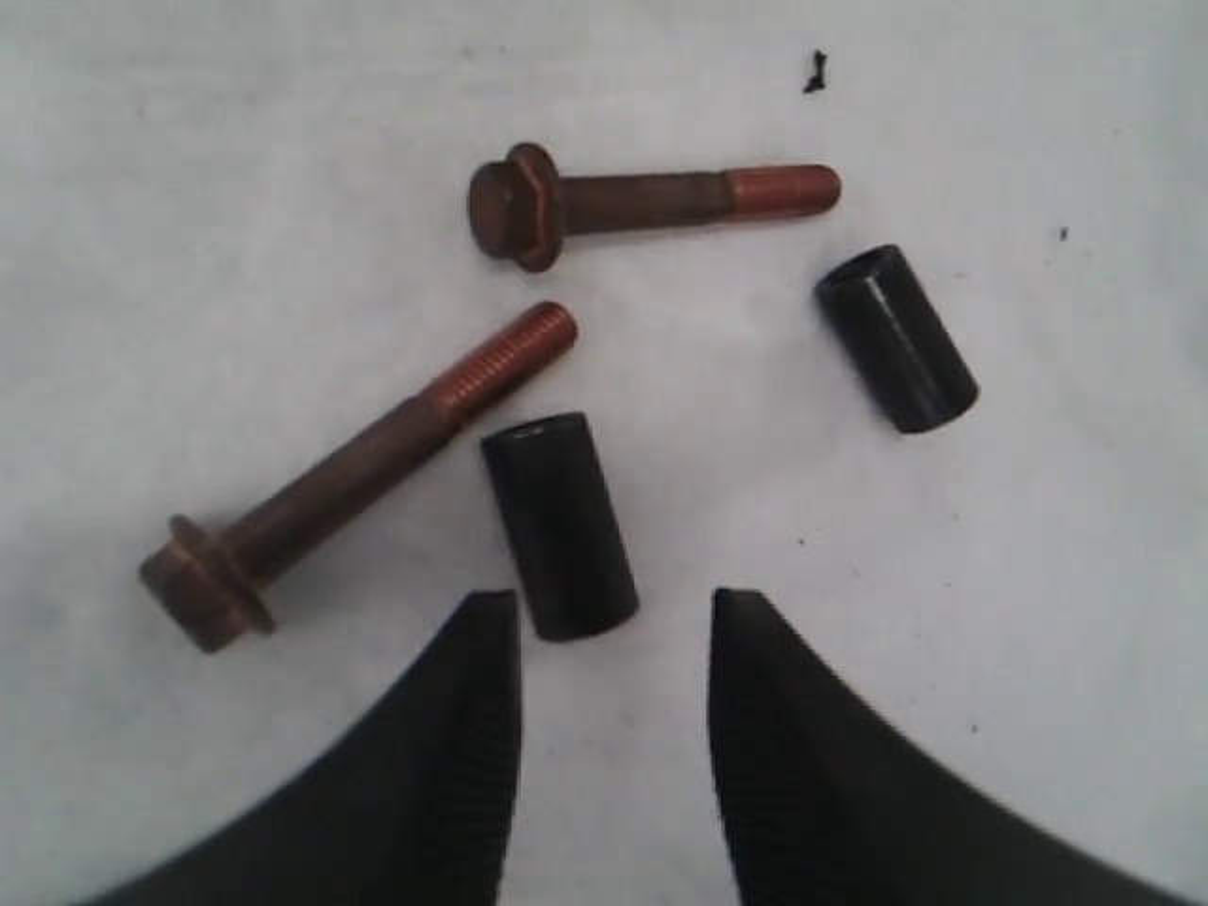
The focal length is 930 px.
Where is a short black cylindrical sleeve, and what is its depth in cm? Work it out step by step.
Position in the image: (559, 527)
Opposite edges: (530, 421), (593, 635)
Size in the image = √((593 - 530)² + (635 - 421)²) = 223 px
Actual size ≈ 3.4 cm
Distance from the camera = focal length × actual size / size in the image = 930 × 3.4 / 223 = 14.2 cm
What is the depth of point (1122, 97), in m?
0.220
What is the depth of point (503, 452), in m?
0.142
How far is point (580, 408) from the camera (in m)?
0.159
